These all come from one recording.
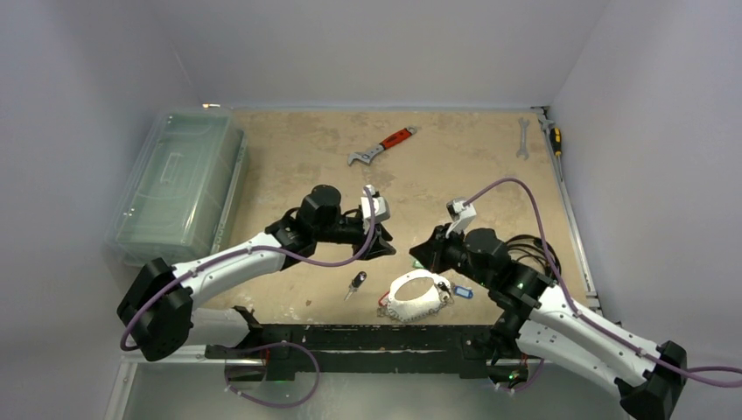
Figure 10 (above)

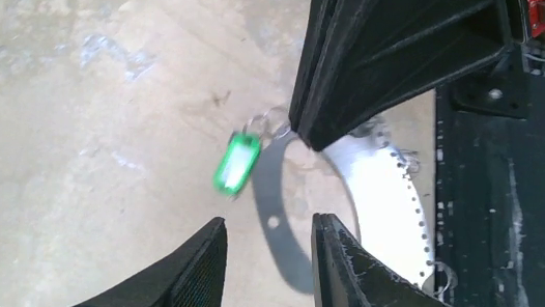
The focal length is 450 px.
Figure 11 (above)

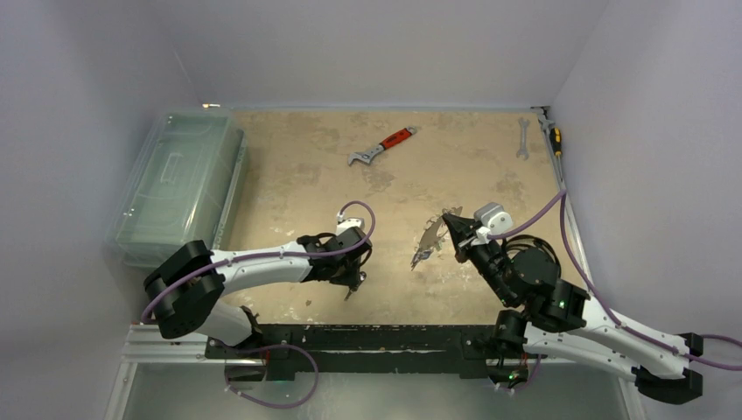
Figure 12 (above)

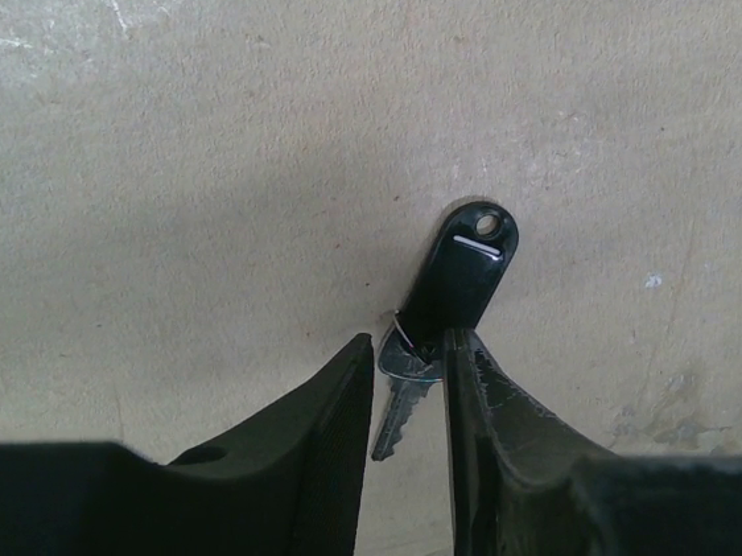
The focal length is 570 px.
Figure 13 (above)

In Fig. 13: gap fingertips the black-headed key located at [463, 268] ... 2.2 cm
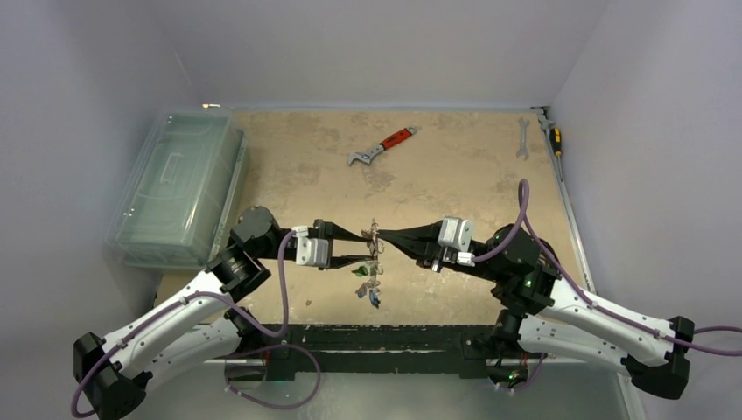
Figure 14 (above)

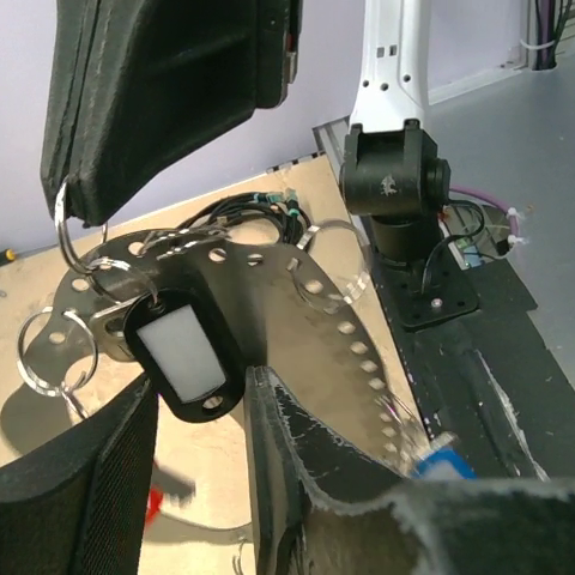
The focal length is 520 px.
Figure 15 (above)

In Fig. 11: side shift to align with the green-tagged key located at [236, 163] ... 3.7 cm left
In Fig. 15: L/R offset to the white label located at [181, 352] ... 0.6 cm left
